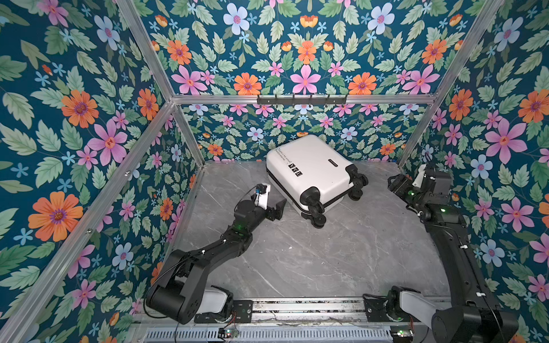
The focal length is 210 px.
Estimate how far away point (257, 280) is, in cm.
82.1
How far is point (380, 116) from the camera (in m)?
1.033
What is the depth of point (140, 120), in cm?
78.7
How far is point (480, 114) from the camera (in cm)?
75.0
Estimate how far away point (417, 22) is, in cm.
73.3
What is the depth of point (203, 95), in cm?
94.2
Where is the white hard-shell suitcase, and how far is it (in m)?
(310, 171), 0.901 m
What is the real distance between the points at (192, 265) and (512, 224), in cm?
93.1
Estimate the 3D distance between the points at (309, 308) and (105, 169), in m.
0.822
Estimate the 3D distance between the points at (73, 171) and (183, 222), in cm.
53.0
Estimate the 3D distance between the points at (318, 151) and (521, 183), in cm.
68.2
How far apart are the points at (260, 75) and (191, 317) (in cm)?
86.2
